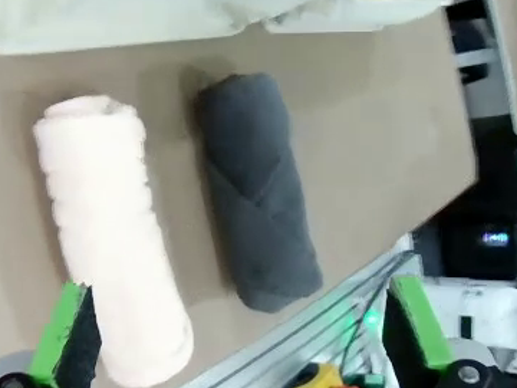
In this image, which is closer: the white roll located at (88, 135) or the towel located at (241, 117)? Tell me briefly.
It looks like the white roll is nearer.
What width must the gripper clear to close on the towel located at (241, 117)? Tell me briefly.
I'd estimate 7.8 cm.
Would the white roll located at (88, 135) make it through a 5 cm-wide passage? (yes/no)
no
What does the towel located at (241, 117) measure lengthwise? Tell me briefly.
It comes to about 21.1 cm.
